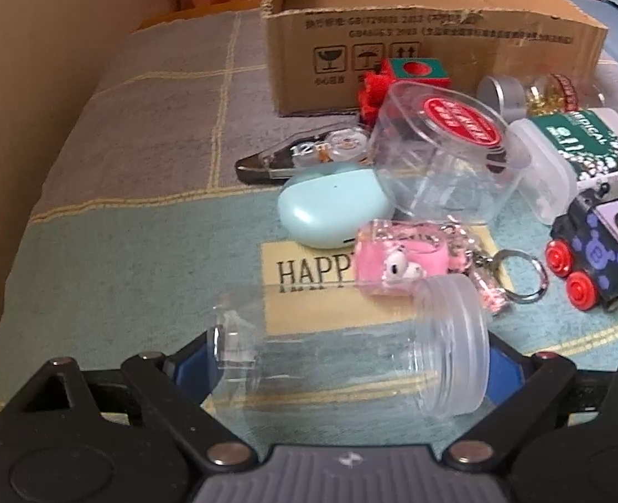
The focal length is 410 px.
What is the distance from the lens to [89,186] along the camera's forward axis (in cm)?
23.8

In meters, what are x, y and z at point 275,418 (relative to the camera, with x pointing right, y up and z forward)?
(-0.014, -0.065, 0.152)

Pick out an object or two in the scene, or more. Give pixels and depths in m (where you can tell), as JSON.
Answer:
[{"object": "clear lidded jar", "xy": [355, 361]}, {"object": "cardboard box", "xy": [410, 45], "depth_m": 0.224}]

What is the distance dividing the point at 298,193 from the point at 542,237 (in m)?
0.132

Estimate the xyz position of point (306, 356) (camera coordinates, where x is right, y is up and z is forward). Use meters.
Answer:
(-0.001, -0.042, 0.160)

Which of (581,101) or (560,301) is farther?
(581,101)

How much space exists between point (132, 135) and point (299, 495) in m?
0.274

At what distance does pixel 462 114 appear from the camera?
0.188m

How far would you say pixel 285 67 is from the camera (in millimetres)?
233

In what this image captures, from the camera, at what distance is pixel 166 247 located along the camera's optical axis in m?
0.207

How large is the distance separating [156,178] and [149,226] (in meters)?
0.039

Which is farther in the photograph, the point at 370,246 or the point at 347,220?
the point at 347,220

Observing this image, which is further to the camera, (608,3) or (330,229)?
(608,3)

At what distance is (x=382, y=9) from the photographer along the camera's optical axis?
0.205 metres

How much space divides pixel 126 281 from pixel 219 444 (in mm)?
153

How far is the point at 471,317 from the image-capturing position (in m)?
0.122

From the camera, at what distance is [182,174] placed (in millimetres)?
240

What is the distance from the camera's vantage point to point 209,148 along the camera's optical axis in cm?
25.3
